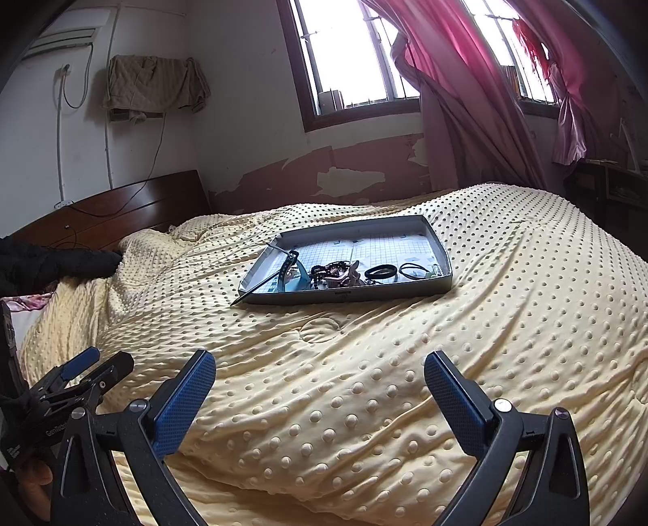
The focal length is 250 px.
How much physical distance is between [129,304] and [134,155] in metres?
1.231

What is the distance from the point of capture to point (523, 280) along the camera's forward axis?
26.1 cm

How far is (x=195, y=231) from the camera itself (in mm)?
977

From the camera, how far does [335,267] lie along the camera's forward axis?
406 millimetres

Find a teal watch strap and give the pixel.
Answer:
(298,272)

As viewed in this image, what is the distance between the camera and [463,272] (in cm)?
35.6

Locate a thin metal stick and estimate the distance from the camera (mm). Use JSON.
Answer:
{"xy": [248, 293], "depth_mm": 405}

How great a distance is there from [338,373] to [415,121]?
1.252 meters

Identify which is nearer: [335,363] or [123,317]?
[335,363]

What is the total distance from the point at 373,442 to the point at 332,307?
8.57 inches

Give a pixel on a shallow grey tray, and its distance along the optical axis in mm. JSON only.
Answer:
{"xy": [378, 293], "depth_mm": 352}

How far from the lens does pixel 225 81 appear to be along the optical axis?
1.198m

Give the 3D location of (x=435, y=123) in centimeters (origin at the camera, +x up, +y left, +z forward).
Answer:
(75.1, -54.7, 91.2)

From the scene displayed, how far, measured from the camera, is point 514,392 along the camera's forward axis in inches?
6.05

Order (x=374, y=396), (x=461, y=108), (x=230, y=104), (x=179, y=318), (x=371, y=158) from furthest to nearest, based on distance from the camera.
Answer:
(x=230, y=104)
(x=371, y=158)
(x=461, y=108)
(x=179, y=318)
(x=374, y=396)

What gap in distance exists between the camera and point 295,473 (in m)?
0.162

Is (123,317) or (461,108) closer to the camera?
(123,317)

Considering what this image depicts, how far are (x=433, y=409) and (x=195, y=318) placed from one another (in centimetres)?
37.1

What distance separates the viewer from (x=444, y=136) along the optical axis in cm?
91.3

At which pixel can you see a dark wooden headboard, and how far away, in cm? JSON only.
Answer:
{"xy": [124, 214], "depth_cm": 103.9}

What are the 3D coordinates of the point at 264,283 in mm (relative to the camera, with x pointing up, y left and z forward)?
(-2, 97, 435)

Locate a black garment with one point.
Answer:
(53, 263)

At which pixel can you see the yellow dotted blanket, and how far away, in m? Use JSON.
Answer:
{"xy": [506, 283], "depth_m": 0.276}
